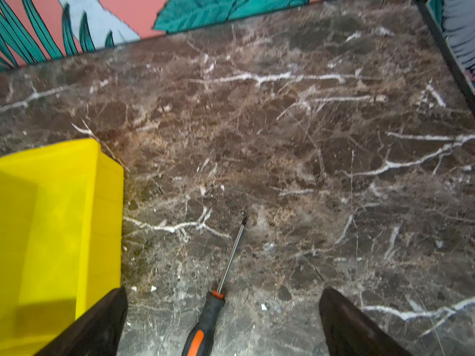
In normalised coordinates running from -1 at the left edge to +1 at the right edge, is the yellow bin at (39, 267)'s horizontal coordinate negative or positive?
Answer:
Negative
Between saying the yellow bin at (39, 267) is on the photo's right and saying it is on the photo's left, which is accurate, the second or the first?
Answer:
The second
